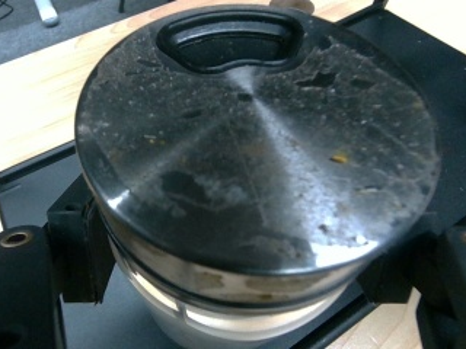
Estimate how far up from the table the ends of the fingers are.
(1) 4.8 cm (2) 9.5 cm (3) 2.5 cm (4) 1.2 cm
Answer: 2
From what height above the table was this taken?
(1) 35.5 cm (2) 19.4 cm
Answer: 2
